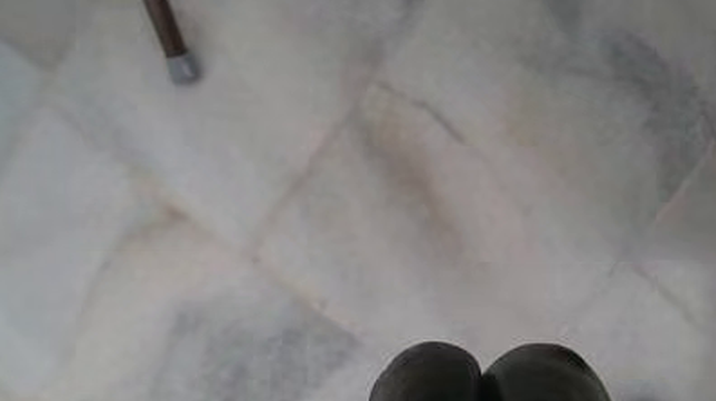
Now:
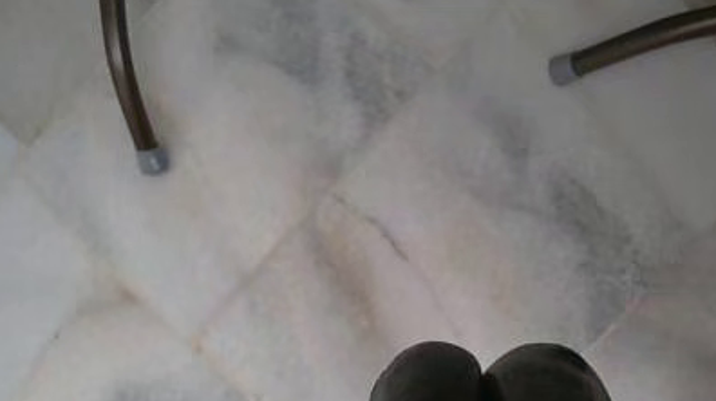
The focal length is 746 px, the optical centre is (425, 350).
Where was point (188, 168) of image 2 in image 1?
[222, 73]
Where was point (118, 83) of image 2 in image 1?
out of view
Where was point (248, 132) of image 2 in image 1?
[280, 28]
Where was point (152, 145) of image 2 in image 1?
[183, 51]
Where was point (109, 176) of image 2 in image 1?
[140, 92]
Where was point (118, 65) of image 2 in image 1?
out of view
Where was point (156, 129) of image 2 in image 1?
[184, 34]
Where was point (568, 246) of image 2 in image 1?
[631, 106]
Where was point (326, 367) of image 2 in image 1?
[391, 262]
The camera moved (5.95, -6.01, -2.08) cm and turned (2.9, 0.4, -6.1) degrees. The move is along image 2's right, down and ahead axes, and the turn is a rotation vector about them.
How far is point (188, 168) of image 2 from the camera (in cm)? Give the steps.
Match in image 1: (222, 73)
Lens distortion: small
Corrected for the turn = (222, 73) rotated by (-2.9, -0.4, 6.1) degrees = (248, 95)
Shift in y = 95 - 168 = -73 px
Pixels from centre = 95 - 350 = -255 px
Depth = (focal length * move down - pixels from centre * move ahead) / shift = (746 * (-6.01) - (-255) * (-2.08)) / (-73) = (-4483.46 - 530.4) / (-73) = -5013.86 / (-73) = 68.7 cm
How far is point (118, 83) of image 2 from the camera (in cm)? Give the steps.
Match in image 1: out of view, so can't triangulate
Depth by eye ≈ 61.7 cm
